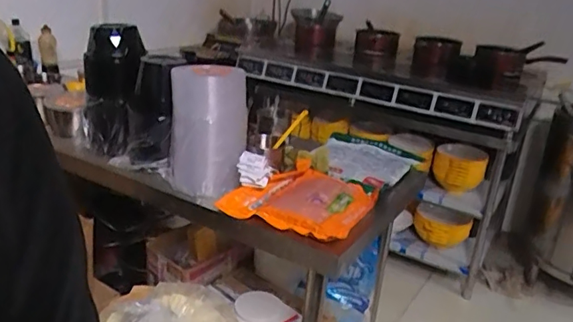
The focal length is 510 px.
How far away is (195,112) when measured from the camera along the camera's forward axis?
117.4cm

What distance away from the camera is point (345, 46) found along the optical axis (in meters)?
2.65

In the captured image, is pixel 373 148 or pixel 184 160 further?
pixel 373 148

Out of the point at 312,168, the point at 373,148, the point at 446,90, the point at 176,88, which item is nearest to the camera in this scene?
the point at 176,88

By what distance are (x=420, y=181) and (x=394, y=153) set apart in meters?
0.15

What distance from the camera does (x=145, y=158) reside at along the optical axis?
4.358ft

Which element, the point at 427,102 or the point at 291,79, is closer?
the point at 427,102

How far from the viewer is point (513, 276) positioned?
2.19m

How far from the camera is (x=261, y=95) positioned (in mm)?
2484

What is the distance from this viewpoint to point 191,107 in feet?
3.88

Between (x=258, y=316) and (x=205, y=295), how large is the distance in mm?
206

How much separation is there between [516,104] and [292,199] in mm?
1106

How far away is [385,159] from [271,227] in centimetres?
49.4

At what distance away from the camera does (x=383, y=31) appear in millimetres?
2489

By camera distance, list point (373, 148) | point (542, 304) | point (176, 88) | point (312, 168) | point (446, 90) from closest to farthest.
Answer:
1. point (176, 88)
2. point (312, 168)
3. point (373, 148)
4. point (446, 90)
5. point (542, 304)

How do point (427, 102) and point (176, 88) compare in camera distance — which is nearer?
point (176, 88)

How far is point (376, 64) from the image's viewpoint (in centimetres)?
243.3

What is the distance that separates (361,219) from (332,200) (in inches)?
3.67

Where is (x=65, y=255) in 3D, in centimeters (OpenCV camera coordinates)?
(-11.0, 4.7, 25.4)

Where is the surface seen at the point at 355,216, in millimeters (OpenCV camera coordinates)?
(157, 126, 1159)

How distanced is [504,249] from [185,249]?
1425 millimetres

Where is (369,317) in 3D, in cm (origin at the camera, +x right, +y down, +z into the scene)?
(25.4, 47.4, 155.5)

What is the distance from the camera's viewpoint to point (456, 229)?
83.07 inches
